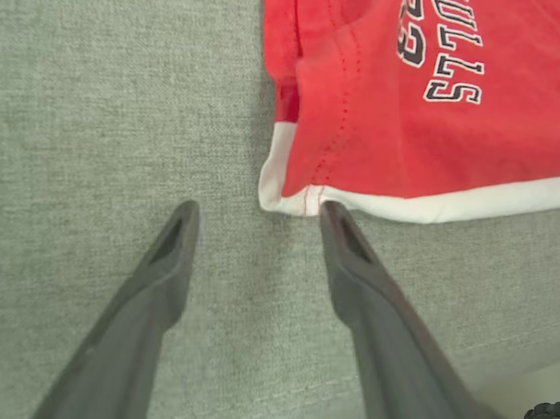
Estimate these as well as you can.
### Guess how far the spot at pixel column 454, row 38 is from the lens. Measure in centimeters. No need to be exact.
Measured from the camera, the spot at pixel column 454, row 38 is 14 cm away.

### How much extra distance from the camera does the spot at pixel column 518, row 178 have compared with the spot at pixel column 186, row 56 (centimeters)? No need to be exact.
The difference in camera distance, the spot at pixel column 518, row 178 minus the spot at pixel column 186, row 56, is 4 cm.

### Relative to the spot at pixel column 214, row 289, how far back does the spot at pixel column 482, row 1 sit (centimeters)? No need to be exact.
The extra depth of the spot at pixel column 482, row 1 over the spot at pixel column 214, row 289 is 4 cm.

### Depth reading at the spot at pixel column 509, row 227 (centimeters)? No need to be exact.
From the look of it, the spot at pixel column 509, row 227 is 16 cm from the camera.

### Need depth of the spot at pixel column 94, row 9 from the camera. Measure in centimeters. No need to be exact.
The camera's distance to the spot at pixel column 94, row 9 comes out to 10 cm.

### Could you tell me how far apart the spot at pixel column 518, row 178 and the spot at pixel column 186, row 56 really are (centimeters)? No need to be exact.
The Euclidean distance from the spot at pixel column 518, row 178 to the spot at pixel column 186, row 56 measures 13 cm.

